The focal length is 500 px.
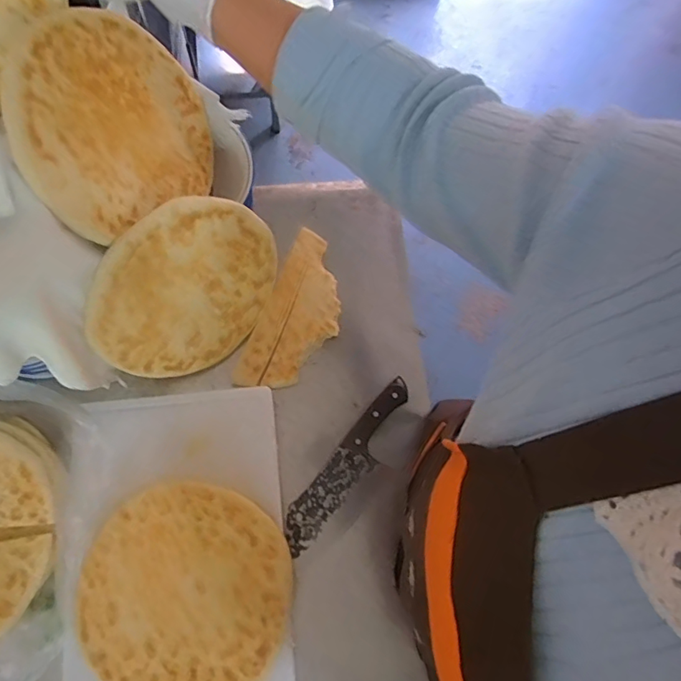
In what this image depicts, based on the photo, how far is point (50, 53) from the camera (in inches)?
17.23

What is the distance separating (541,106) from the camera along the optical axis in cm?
181.9

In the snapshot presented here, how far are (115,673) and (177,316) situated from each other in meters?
0.426

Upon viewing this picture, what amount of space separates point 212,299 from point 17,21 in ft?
1.178

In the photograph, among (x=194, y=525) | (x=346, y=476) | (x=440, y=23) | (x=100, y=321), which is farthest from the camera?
(x=440, y=23)

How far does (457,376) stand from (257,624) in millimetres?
417

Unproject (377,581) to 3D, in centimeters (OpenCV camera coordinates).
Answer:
(4.5, 31.4, 67.5)

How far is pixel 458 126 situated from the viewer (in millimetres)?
338

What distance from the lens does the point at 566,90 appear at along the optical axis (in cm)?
179.8

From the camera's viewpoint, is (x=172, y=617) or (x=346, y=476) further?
(x=346, y=476)

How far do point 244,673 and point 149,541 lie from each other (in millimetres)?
187

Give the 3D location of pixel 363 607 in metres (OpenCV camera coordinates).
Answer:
(0.026, 0.343, 0.666)

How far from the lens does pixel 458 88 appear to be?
1.135 ft

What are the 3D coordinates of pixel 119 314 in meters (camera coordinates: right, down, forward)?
(-0.262, -0.031, 0.562)

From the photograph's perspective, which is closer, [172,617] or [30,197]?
[30,197]

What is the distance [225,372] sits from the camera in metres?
0.715

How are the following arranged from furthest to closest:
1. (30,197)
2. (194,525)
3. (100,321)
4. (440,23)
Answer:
(440,23)
(194,525)
(100,321)
(30,197)

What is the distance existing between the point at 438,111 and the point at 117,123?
0.360 metres

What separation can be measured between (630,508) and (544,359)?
0.249 ft

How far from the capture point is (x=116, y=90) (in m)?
0.504

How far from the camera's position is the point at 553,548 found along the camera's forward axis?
0.258 m

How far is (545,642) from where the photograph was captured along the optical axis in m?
0.257
